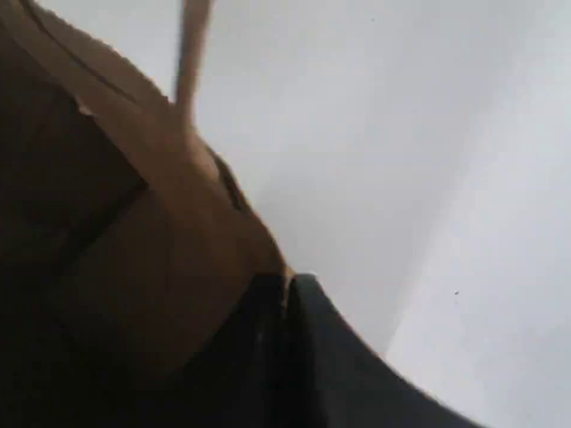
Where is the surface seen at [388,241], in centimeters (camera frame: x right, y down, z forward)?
(6.1, 1.6, 32.3)

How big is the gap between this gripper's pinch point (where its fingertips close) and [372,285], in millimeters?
212

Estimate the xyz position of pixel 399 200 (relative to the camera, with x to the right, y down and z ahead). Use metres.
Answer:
(0.068, -0.008, 0.322)

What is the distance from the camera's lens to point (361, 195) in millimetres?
336

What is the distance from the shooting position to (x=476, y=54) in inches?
12.01

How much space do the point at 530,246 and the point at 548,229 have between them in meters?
0.012

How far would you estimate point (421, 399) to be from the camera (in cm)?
7.0

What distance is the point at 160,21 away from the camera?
36.1cm

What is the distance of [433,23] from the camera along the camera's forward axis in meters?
0.320

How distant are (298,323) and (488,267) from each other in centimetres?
22.4

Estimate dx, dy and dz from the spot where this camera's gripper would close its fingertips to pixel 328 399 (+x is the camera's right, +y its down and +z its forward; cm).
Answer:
(0.6, 0.1, -5.3)

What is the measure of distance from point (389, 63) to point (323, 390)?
293 mm

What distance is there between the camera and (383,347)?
1.050 ft

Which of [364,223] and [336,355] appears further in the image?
[364,223]

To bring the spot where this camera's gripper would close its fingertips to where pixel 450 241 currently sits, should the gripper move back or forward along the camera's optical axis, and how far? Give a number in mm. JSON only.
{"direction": "forward", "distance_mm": 182}

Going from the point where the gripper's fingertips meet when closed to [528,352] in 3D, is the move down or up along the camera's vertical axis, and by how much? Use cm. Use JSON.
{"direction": "down", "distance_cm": 4.7}

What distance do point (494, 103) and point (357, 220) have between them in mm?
104

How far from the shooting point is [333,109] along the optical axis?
13.88 inches

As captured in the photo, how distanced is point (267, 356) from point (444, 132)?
0.836 feet

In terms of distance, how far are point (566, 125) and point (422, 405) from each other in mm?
254

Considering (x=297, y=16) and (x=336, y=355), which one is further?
(x=297, y=16)

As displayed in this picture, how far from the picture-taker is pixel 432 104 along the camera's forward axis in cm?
31.7

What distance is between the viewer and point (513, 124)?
0.955 feet

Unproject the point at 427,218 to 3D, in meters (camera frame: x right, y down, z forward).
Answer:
(0.082, 0.002, 0.312)

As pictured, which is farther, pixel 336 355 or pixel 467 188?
pixel 467 188
